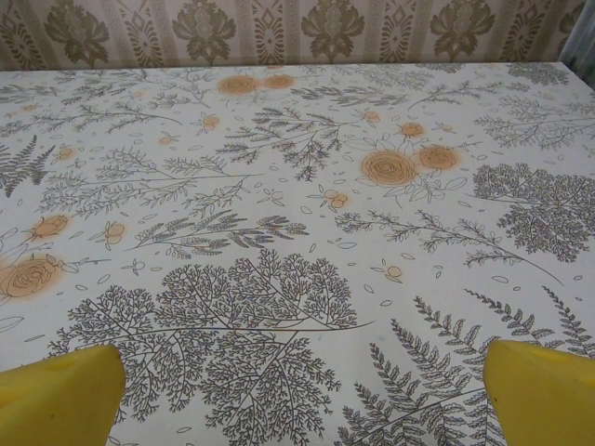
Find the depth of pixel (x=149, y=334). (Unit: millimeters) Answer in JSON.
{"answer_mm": 185}
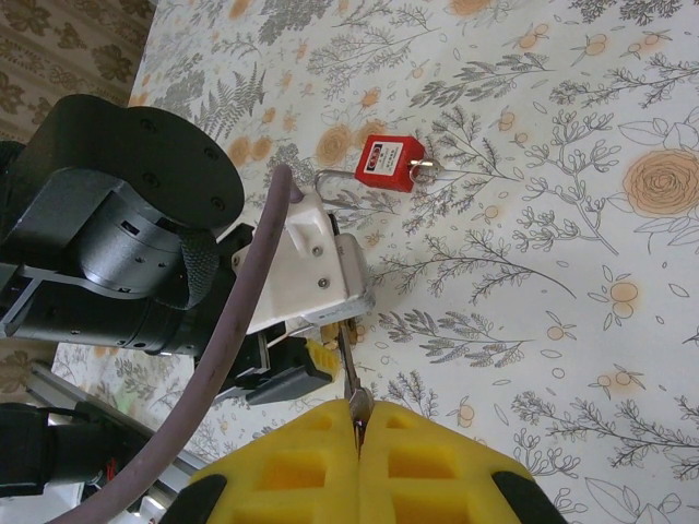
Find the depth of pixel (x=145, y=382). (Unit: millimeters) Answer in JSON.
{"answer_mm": 492}
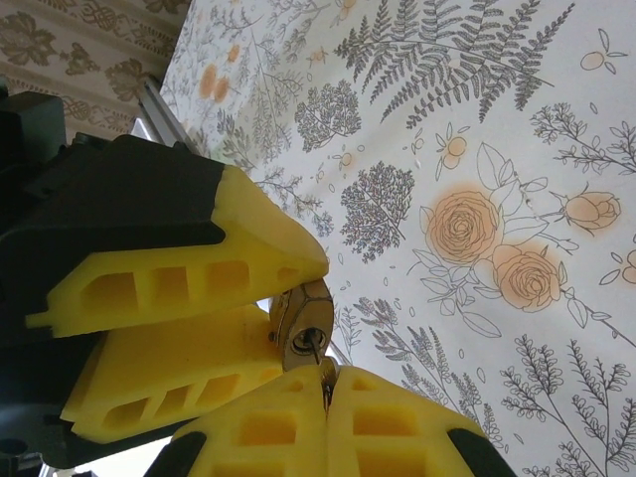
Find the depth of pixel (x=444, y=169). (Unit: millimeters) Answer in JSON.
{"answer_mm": 213}
